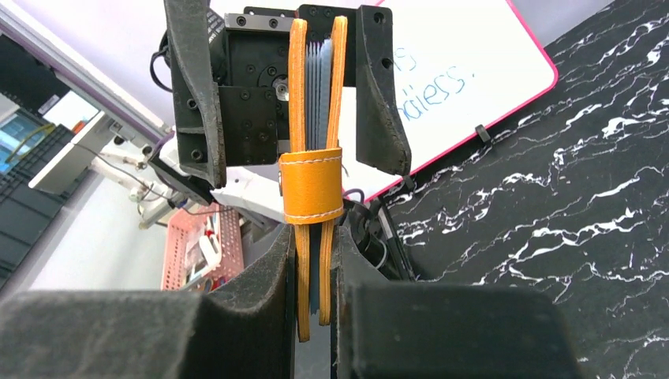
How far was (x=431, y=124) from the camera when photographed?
24.32 inches

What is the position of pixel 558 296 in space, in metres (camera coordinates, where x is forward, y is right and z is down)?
(0.396, 0.262, 0.121)

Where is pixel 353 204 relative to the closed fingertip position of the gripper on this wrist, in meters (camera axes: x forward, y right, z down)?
(0.363, 0.035, 0.000)

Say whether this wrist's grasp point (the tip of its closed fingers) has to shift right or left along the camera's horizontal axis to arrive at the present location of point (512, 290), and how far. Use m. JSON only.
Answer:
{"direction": "right", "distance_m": 0.025}

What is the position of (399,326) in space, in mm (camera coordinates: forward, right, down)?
(31, 6, 12)

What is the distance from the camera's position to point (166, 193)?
51.38 inches

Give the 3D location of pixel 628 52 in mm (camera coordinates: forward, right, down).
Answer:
(540, 468, -224)

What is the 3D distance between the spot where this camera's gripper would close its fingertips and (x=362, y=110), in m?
0.10

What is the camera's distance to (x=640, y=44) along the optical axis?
1.753 feet

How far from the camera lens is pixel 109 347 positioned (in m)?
0.03

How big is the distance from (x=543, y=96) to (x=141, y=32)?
707 millimetres

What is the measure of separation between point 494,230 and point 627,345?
196 mm

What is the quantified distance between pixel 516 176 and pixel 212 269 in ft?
2.09

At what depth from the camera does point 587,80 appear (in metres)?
0.55

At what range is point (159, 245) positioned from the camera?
2675 millimetres

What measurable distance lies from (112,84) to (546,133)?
763mm

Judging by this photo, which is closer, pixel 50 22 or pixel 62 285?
pixel 50 22

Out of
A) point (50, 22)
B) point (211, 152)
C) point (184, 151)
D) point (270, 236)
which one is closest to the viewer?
point (211, 152)

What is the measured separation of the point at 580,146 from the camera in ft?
1.61

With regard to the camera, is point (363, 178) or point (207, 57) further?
point (363, 178)

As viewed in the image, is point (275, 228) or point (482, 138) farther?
point (275, 228)

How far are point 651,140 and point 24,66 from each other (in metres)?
1.08

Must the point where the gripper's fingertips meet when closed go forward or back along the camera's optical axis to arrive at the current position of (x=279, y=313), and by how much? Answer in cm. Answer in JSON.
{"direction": "back", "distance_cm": 7.7}

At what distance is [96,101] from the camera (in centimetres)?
62.6

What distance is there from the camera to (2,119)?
2.50 metres

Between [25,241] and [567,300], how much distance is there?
256.7 cm

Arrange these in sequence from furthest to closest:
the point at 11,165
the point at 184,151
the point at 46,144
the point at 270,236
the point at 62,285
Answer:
the point at 46,144 → the point at 11,165 → the point at 62,285 → the point at 270,236 → the point at 184,151
